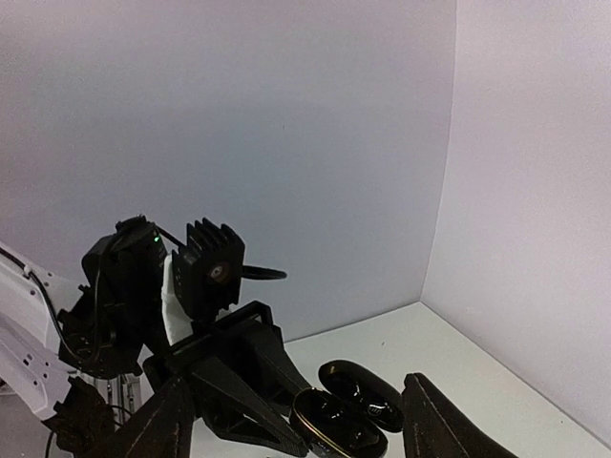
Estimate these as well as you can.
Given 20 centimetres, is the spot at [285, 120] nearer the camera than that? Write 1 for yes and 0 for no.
0

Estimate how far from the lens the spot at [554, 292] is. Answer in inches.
19.2

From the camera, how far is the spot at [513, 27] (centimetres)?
45.9

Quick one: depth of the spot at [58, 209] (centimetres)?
40.4

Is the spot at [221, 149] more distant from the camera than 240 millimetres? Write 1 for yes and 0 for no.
1

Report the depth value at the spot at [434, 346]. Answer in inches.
26.1

